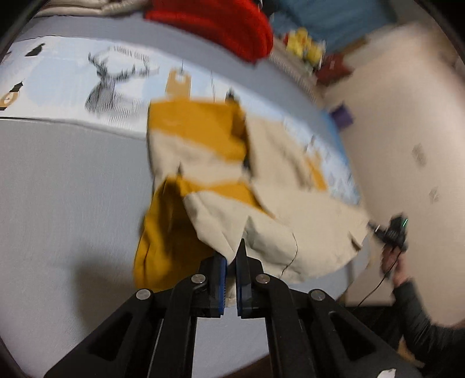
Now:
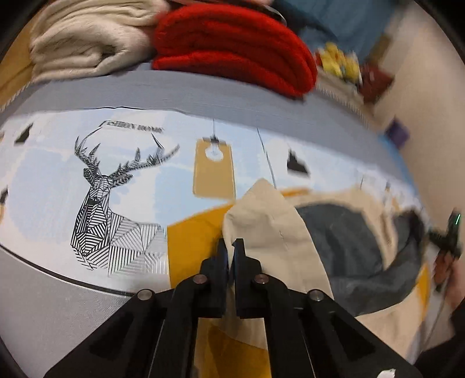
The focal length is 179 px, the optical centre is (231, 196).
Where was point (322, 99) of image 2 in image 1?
[275, 69]
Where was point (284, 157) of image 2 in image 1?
[225, 90]
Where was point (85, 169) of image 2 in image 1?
[97, 70]
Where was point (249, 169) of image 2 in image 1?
[200, 90]
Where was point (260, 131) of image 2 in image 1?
[213, 73]
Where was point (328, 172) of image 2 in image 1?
[257, 109]
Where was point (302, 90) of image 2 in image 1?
[255, 56]
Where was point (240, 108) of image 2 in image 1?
[203, 57]
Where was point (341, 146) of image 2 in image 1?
[276, 101]
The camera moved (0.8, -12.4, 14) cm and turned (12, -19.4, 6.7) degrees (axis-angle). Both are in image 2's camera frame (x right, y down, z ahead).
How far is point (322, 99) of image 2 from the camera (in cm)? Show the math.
Same point in image 1: (275, 69)
Lens distortion: too large to triangulate
Depth by eye ≈ 75.4 cm
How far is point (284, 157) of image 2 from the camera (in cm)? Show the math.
Same point in image 1: (225, 90)
Lens distortion: too large to triangulate
Depth by eye ≈ 31.9 cm
